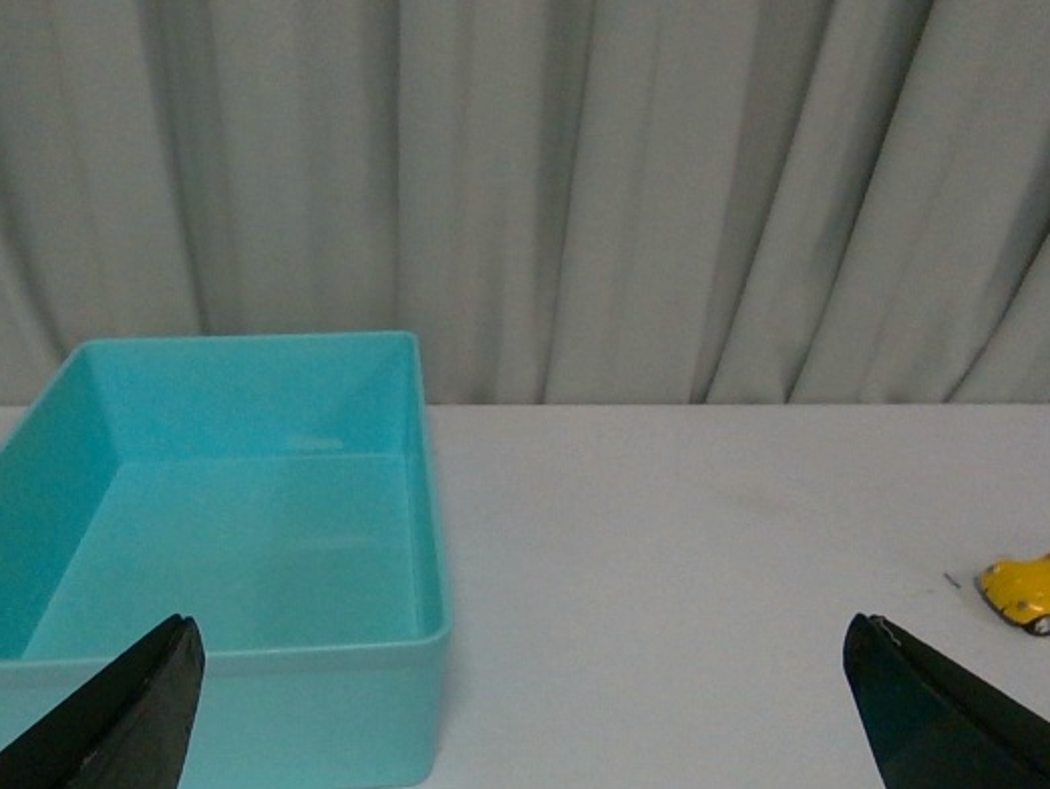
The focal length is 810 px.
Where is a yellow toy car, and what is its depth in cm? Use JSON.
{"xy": [1036, 592], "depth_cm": 45.4}
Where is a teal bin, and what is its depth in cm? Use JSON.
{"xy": [236, 482], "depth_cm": 59.1}
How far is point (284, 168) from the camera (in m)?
0.565
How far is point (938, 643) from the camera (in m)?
0.466
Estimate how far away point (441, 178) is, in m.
0.564
